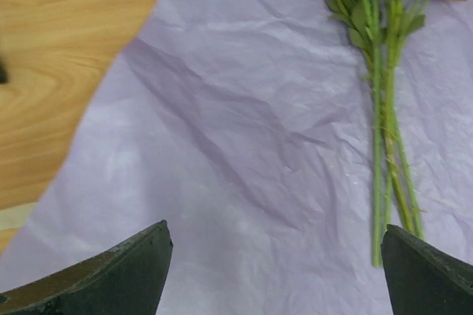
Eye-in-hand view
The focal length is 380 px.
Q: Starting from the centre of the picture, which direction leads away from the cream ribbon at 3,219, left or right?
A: right
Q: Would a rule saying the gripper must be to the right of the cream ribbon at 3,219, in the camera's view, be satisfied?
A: yes
